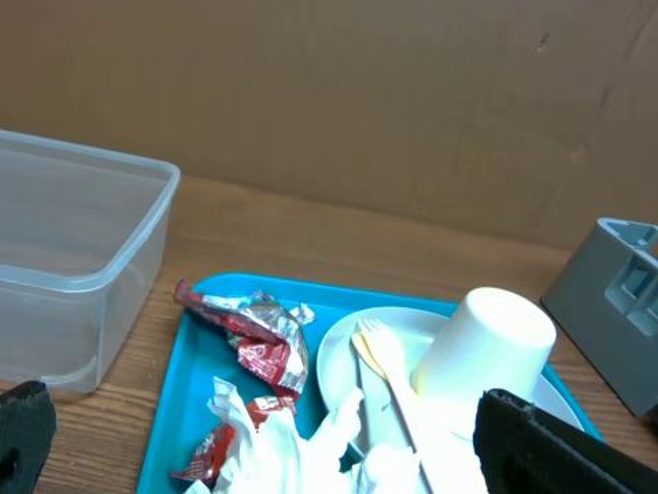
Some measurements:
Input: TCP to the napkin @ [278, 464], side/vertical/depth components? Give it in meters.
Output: 0.007 metres right, 0.109 metres down and 0.070 metres forward.
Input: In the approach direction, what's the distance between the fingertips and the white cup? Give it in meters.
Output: Approx. 0.149 metres.
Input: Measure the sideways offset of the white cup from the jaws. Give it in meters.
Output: 0.140 metres right.
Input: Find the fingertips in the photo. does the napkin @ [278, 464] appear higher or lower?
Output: Lower.
